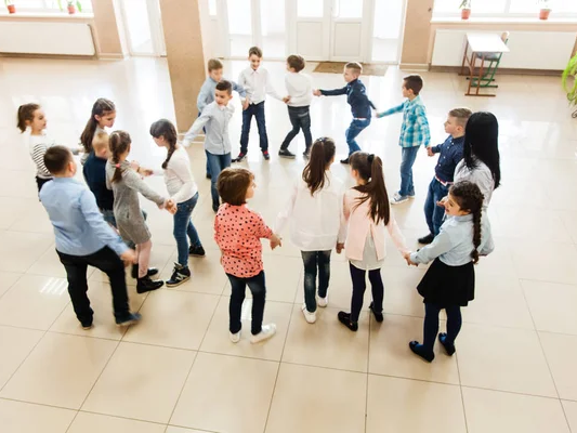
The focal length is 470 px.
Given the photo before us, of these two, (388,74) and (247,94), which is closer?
(247,94)

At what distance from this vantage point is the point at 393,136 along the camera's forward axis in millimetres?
6238

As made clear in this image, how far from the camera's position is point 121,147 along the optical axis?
3.01 metres

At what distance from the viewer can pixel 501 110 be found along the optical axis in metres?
6.95

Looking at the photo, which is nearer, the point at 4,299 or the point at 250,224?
the point at 250,224

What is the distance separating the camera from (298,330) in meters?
3.31

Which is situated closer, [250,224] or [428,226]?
[250,224]

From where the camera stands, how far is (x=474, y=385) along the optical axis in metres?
2.92

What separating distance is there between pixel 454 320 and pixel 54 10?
1037 cm

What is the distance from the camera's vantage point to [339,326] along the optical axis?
11.0ft

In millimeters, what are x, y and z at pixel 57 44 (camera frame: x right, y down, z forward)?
(-4792, -3565, 9649)

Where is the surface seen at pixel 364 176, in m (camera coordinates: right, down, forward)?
(0.44, -0.23, 2.75)

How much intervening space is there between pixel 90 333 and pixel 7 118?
16.7ft

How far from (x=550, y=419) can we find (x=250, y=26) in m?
8.97

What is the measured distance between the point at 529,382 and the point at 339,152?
3.51 m

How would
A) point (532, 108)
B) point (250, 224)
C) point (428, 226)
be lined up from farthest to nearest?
point (532, 108) → point (428, 226) → point (250, 224)

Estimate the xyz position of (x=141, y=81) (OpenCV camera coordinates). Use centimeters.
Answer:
(-266, -244, 843)

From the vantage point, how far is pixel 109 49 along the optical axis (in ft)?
31.6

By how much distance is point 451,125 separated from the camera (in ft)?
11.3

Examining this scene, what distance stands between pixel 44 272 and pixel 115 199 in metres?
1.21

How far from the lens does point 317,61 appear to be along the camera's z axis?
9.32 m

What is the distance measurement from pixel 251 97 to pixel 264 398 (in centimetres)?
348

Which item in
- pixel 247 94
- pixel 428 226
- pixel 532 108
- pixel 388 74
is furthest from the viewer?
pixel 388 74
